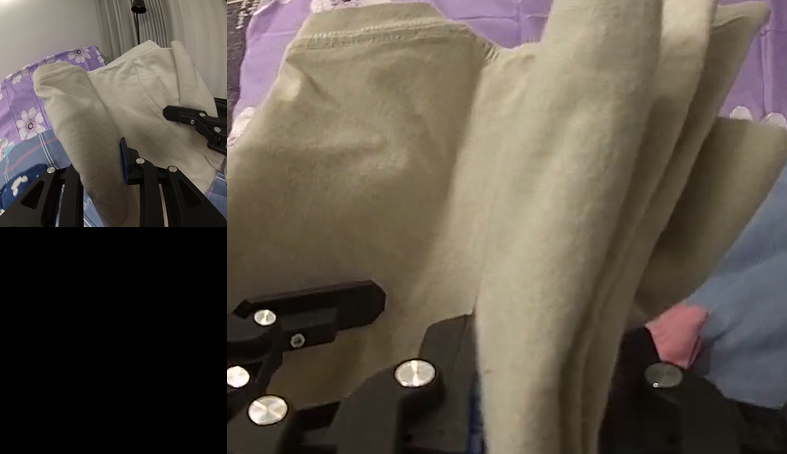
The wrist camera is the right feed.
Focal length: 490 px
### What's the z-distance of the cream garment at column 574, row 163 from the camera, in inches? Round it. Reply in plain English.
Maybe 3 in.

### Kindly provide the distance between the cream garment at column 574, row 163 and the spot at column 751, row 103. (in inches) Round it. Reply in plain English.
Around 36 in, point to point.

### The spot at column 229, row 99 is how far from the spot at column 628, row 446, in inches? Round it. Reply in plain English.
roughly 50 in

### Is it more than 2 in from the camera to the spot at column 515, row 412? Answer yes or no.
Yes

